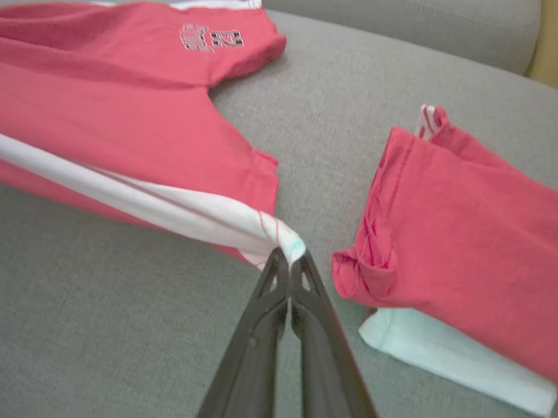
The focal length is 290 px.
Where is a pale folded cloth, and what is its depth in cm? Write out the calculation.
Position in the image: (454, 360)
Edges: (368, 317), (555, 401)
Size in pixels = √((555 − 368)² + (401 − 317)²) = 205 px
Physical size ≈ 13.7 cm
Depth = focal length × physical size / size in pixels = 290 × 13.7 / 205 = 19.4 cm
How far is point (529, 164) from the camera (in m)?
0.266
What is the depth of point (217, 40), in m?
0.288
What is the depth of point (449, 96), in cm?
29.4
